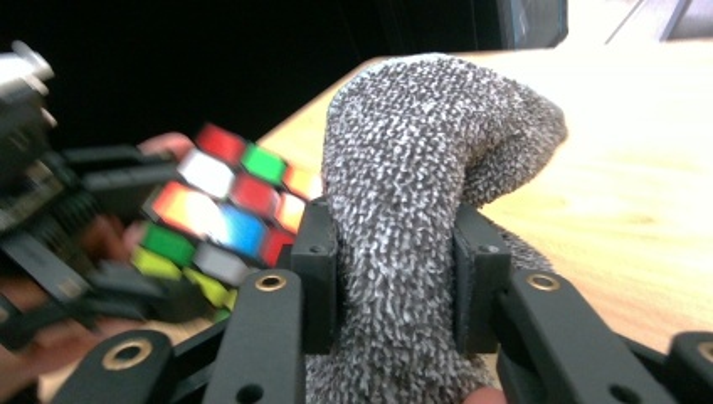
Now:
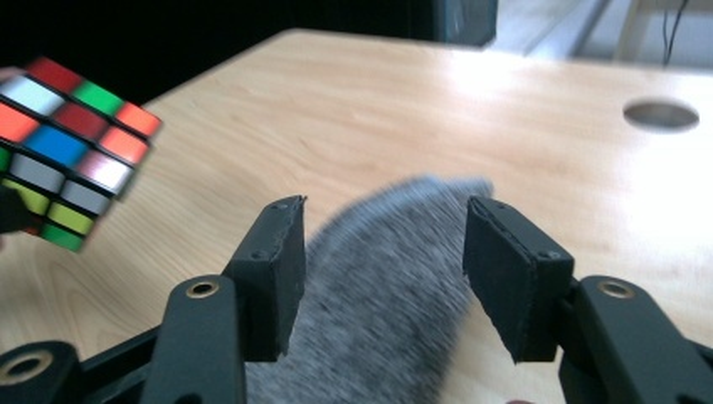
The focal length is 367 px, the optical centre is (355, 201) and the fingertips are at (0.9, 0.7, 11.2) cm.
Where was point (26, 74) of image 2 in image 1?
[197, 147]
